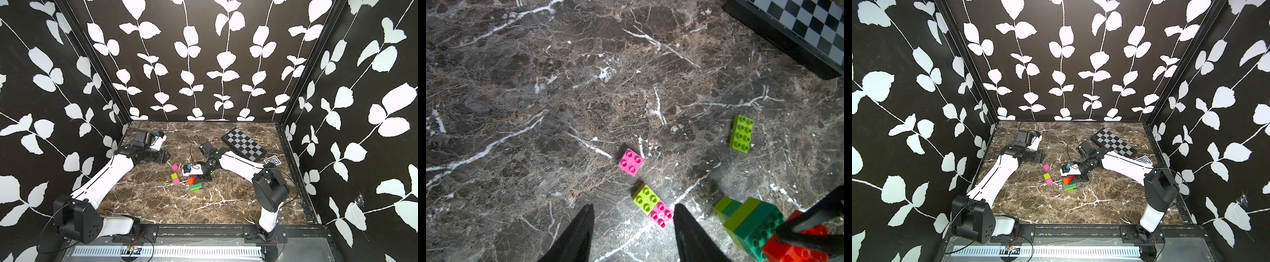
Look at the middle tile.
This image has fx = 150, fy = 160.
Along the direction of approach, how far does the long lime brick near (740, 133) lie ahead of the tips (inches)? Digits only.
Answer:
7.1
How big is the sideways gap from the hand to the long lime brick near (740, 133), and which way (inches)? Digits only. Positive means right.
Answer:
8.2
